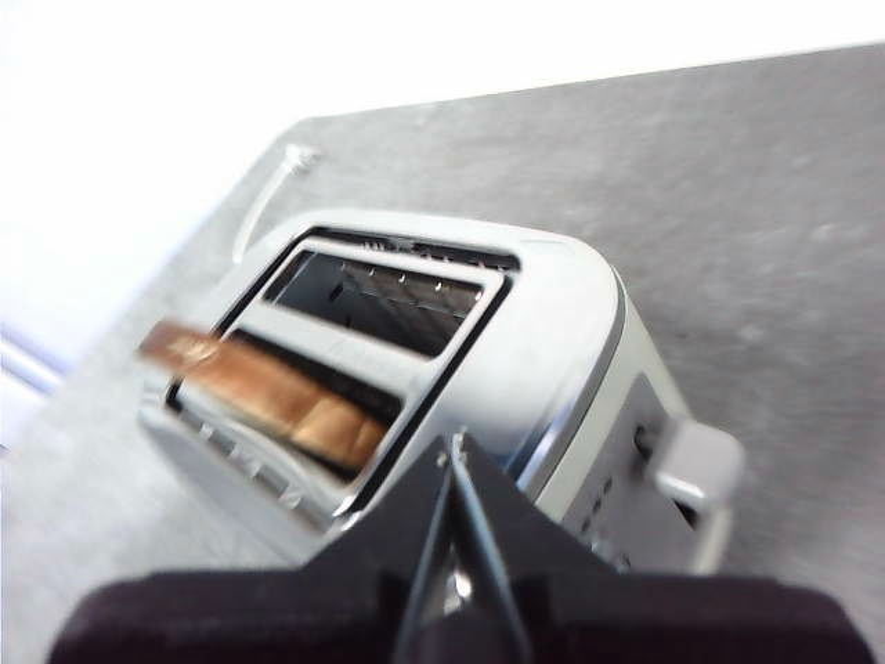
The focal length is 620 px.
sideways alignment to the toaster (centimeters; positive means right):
+1.4
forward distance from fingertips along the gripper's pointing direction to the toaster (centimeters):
9.5
